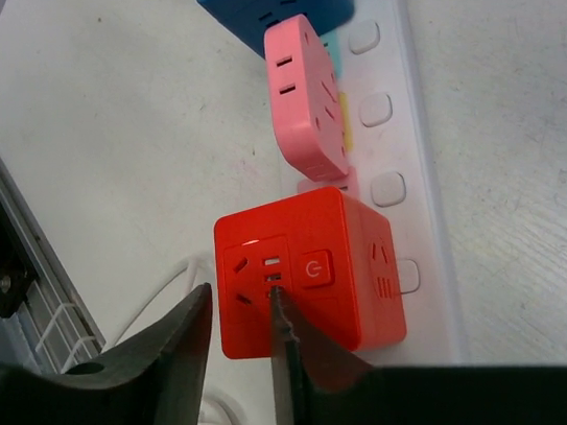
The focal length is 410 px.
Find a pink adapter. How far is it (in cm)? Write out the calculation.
Pixel: (306, 112)
Edges: (288, 19), (319, 180)
Span in the image = √((319 − 288)² + (180 − 19)²) = 164 px
Physical span ≈ 7.0 cm
Depth = focal length × physical span / span in the image = 410 × 7.0 / 164 = 17.5 cm
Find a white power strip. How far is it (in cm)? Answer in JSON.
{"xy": [372, 49], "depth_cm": 20.7}
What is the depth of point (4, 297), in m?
0.445
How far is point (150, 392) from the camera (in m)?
0.067
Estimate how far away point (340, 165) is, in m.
0.190
